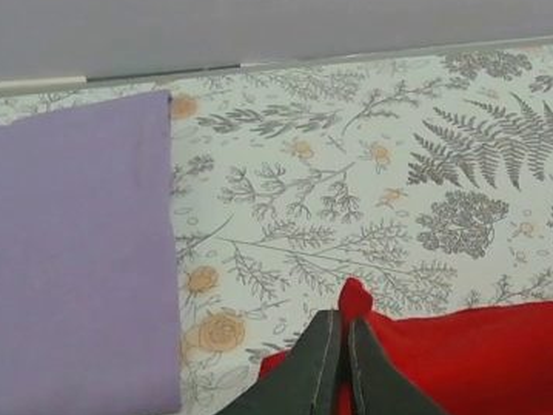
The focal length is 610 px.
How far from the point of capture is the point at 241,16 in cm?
51.7

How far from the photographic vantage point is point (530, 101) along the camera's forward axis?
1.610 feet

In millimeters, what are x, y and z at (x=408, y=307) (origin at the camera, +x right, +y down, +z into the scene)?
(82, 62, 366)

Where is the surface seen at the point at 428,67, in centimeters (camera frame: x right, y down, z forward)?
(13.2, -12.1, 52.0)

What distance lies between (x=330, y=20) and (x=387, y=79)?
0.244ft

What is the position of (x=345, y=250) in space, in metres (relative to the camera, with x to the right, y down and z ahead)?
(0.046, 0.028, 0.396)

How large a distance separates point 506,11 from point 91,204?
40.3cm

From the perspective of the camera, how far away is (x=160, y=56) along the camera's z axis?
0.534 meters

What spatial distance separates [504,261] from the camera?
1.270 ft

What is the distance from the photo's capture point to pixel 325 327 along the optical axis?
12.9 centimetres

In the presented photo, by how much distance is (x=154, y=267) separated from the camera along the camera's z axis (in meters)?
0.360

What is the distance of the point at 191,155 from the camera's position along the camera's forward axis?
454mm

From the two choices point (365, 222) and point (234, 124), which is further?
point (234, 124)

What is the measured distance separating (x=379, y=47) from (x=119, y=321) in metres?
0.351

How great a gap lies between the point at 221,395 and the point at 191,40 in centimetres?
31.2

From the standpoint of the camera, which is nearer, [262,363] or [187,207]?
[262,363]

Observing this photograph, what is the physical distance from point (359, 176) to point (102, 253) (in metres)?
0.184

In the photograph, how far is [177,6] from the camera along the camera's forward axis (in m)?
0.504

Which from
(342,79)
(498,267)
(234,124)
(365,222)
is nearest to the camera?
(498,267)

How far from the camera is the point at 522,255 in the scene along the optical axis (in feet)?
1.281

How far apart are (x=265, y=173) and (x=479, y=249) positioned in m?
0.160

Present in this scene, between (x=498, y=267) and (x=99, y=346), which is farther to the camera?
(x=498, y=267)

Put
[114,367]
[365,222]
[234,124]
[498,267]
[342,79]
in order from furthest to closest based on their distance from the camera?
[342,79]
[234,124]
[365,222]
[498,267]
[114,367]
